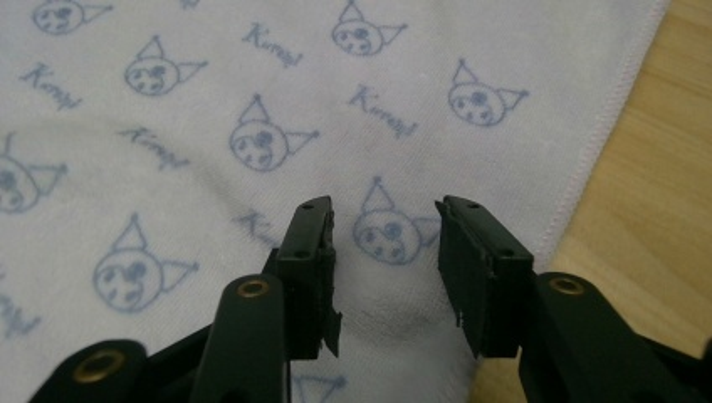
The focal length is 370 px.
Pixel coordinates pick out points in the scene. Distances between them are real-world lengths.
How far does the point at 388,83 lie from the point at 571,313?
10.5 centimetres

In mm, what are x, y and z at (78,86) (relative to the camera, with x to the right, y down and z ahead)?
(-119, -49, 155)

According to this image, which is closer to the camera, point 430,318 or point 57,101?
point 430,318

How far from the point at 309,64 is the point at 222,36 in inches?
1.86

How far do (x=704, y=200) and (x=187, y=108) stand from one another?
0.191m

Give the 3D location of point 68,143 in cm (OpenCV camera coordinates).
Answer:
(-10.6, -2.1, 13.4)

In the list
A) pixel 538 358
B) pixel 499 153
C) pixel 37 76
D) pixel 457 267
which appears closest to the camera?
pixel 538 358

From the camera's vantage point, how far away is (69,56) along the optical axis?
0.535 ft

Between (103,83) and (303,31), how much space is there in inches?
3.52

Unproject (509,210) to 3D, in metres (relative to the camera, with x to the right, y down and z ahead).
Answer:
(0.046, 0.003, 0.110)

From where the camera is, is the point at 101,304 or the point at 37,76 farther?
the point at 37,76

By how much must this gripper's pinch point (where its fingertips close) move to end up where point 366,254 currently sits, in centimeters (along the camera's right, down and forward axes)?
(-0.5, 0.9, -0.5)

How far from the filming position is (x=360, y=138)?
0.422 ft

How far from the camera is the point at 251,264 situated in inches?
4.19

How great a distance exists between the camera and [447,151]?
0.407 ft

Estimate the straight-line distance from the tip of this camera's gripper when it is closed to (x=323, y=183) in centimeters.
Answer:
2.5

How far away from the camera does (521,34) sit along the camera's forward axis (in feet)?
0.502

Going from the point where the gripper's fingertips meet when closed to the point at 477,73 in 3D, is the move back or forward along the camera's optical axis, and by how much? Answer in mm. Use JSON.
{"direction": "forward", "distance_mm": 26}

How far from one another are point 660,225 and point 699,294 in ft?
0.074

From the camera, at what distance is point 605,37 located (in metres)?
0.150

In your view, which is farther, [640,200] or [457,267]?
[640,200]

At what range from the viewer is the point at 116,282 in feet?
0.346

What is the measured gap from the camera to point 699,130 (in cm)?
13.3

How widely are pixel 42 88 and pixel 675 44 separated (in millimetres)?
263

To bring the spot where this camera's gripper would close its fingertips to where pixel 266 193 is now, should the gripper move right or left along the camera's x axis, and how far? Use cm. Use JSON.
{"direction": "left", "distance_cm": 3.8}

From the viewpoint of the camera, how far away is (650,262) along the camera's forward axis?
11.5cm

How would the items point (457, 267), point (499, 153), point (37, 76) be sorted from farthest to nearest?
point (37, 76) → point (499, 153) → point (457, 267)
